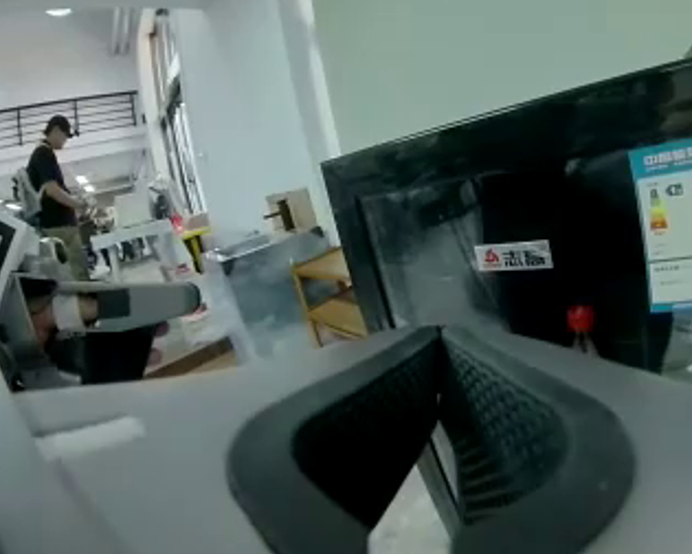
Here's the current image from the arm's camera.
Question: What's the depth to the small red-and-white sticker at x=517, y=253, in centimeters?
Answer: 21.8 cm

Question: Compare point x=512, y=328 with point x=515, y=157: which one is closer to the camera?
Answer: point x=515, y=157

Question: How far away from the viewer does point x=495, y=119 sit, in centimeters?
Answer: 18.6 cm

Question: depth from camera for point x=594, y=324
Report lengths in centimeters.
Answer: 19.8 cm

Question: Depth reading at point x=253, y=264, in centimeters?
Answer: 147.1 cm

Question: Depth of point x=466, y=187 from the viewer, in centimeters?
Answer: 22.4 cm

